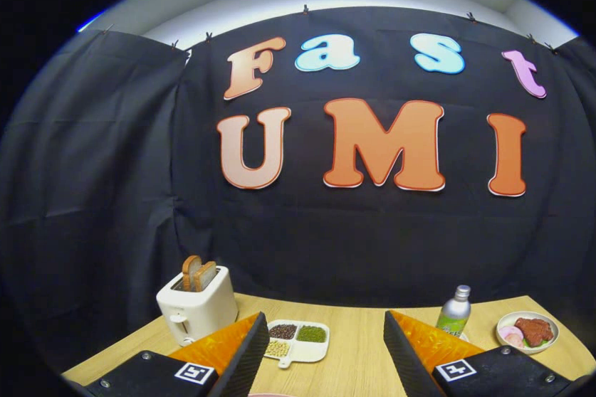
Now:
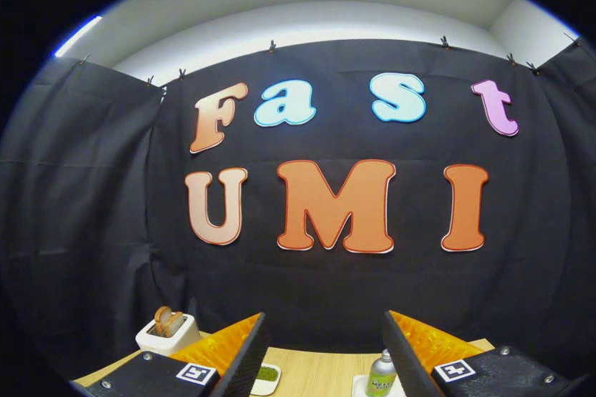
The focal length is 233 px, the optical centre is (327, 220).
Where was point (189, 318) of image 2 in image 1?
[223, 269]
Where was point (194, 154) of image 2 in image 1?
[228, 100]
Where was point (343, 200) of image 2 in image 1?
[394, 136]
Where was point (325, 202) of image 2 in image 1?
[376, 137]
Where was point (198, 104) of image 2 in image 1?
[231, 58]
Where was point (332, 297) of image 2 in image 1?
[380, 242]
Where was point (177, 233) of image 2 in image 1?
[205, 183]
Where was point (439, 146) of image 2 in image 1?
[480, 96]
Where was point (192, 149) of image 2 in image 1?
[226, 96]
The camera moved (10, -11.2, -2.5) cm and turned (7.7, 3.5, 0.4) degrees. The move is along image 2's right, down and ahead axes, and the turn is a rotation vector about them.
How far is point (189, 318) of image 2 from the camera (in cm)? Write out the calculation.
Same point in image 1: (223, 269)
Lens distortion: too large to triangulate
Estimated depth ≈ 52.9 cm
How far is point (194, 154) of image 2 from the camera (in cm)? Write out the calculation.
Same point in image 1: (228, 100)
Lens distortion: too large to triangulate
Estimated depth ≈ 76.7 cm
